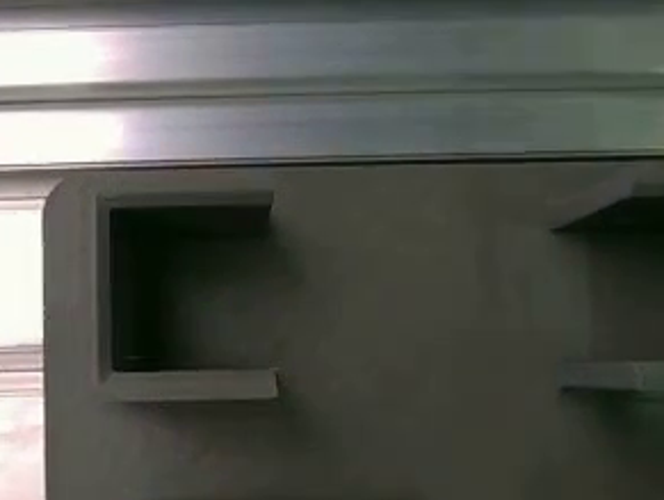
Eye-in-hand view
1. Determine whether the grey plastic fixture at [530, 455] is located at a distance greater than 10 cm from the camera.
Yes.
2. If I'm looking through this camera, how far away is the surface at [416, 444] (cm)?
19.1 cm.
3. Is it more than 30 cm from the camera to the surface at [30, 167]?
No.
